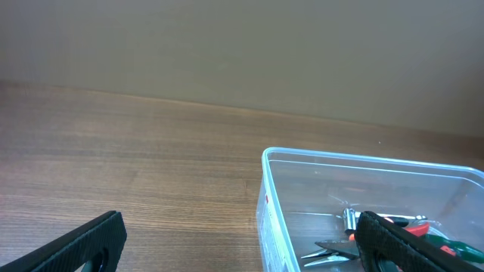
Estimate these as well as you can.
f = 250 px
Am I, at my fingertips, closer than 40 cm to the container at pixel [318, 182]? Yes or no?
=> Yes
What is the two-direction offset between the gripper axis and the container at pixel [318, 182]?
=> Right 10.0 cm and down 12.2 cm
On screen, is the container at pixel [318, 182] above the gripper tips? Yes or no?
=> Yes
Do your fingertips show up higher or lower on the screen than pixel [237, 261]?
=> Higher
